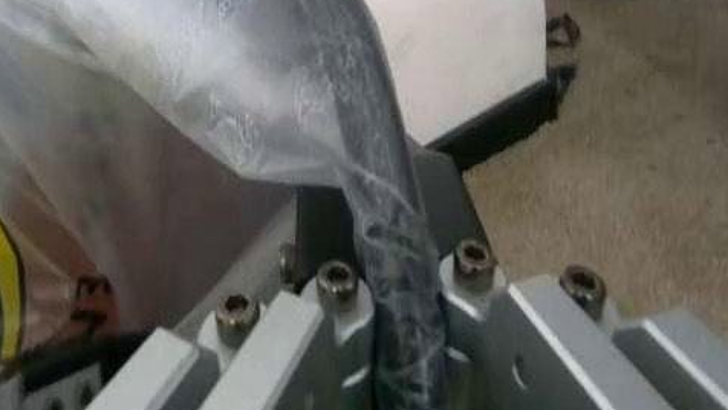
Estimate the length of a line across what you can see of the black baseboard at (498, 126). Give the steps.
Actual size ≈ 4.7 cm
Opposite edges: (489, 110), (508, 145)
Size in the image = √((508 − 489)² + (145 − 110)²) = 40 px
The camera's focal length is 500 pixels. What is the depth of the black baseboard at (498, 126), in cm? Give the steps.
Depth = focal length × actual size ÷ size in the image = 500 × 4.7 ÷ 40 = 58.8 cm
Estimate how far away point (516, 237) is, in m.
0.532
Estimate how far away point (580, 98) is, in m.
0.621
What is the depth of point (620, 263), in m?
0.479
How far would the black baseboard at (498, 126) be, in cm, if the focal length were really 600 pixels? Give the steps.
Depth = focal length × actual size ÷ size in the image = 600 × 4.7 ÷ 40 = 70.5 cm
